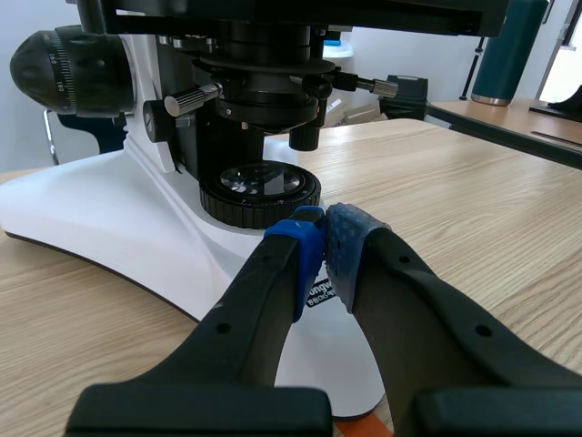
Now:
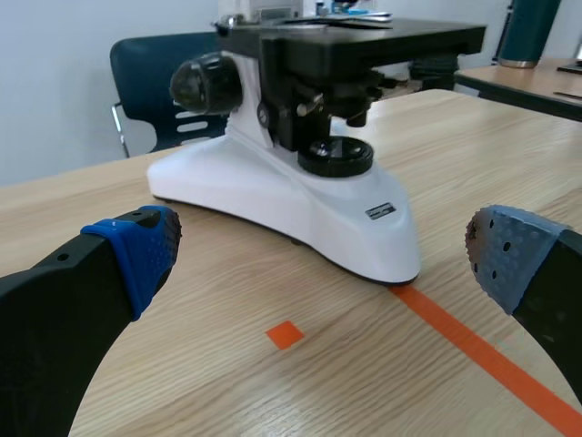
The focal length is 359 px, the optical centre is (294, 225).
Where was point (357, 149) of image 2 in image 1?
[295, 184]
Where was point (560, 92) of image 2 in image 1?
[537, 131]
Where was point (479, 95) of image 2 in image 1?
[451, 127]
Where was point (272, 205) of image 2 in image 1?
[158, 263]
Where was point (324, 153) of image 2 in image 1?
[242, 187]
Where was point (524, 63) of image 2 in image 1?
[496, 100]
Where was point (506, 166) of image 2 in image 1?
[493, 212]
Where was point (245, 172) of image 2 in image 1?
[126, 207]
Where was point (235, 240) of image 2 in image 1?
[105, 311]
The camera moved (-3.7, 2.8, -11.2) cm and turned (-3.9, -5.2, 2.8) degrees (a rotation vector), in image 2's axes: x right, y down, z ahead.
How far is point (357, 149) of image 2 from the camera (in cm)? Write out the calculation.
Same point in image 1: (295, 184)
Lens distortion: small
Corrected for the turn = (295, 184) rotated by (3.9, 5.2, -2.8) degrees = (325, 158)
Parallax in x = 325 - 357 = -32 px
Pixels from centre = 325 - 294 = 31 px
Depth = (focal length × move right - pixels from centre × move ahead) / parallax = (359 × (-3.7) - 31 × (-11.2)) / (-32) = (-1328.3 - (-347.2)) / (-32) = -981.1 / (-32) = 30.7 cm
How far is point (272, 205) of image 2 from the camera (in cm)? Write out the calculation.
Same point in image 1: (158, 263)
Lens distortion: small
Corrected for the turn = (158, 263) rotated by (3.9, 5.2, -2.8) degrees = (196, 243)
Parallax in x = 196 - 272 = -76 px
Pixels from centre = 196 - 294 = -98 px
Depth = (focal length × move right - pixels from centre × move ahead) / parallax = (359 × (-3.7) - (-98) × (-11.2)) / (-76) = (-1328.3 - 1097.6) / (-76) = -2425.9 / (-76) = 31.9 cm
